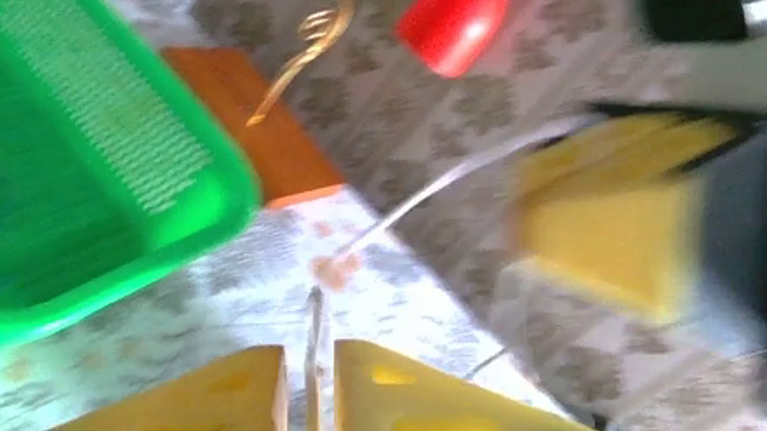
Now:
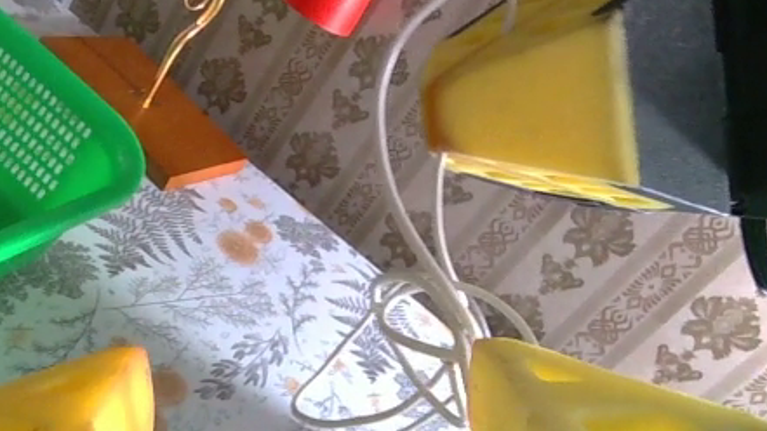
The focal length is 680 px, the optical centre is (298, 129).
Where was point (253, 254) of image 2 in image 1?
[341, 282]
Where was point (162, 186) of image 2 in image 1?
[262, 206]
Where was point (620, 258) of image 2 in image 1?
hidden
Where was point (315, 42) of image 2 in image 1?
[424, 74]
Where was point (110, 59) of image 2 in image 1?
[223, 73]
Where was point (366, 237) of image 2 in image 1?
[449, 268]
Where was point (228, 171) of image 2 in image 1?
[325, 193]
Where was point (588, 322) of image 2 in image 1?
[669, 389]
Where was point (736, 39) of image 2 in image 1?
moved
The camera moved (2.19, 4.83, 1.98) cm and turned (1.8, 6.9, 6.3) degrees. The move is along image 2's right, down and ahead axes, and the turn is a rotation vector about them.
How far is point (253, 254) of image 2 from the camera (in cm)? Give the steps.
In image 1: (341, 282)
Lens distortion: small
Without the rotation = (341, 282) rotated by (-1.8, -6.9, -6.3) degrees = (277, 303)
Disparity in y = 303 − 254 = 49 px
Pixels from centre = 303 − 129 = 174 px
Depth = (focal length × move down − pixels from centre × move ahead) ÷ disparity = (680 × 4.83 − 174 × 1.98) ÷ 49 = (3284.4 − 344.52) ÷ 49 = 2939.88 ÷ 49 = 60.0 cm
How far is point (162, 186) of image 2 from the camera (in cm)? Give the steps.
In image 1: (262, 206)
Lens distortion: small
Without the rotation = (262, 206) rotated by (-1.8, -6.9, -6.3) degrees = (189, 237)
Disparity in y = 237 − 186 = 51 px
Pixels from centre = 237 − 129 = 108 px
Depth = (focal length × move down − pixels from centre × move ahead) ÷ disparity = (680 × 4.83 − 108 × 1.98) ÷ 51 = (3284.4 − 213.84) ÷ 51 = 3070.56 ÷ 51 = 60.2 cm
